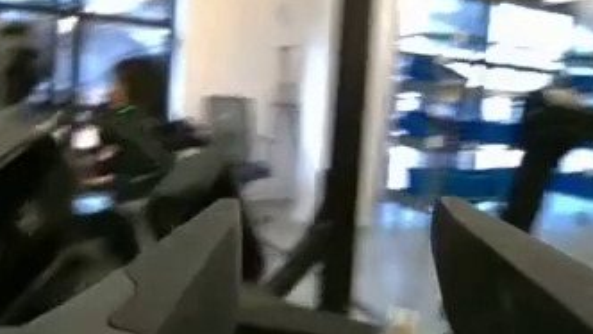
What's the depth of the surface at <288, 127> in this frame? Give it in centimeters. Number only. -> 407.6
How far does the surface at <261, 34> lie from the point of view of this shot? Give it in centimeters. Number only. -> 398.2
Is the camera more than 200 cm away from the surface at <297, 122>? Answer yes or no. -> Yes
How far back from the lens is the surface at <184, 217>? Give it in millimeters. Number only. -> 222
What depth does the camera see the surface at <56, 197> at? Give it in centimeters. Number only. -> 18.2
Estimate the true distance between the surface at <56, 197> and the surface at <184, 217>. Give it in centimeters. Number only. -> 5.3
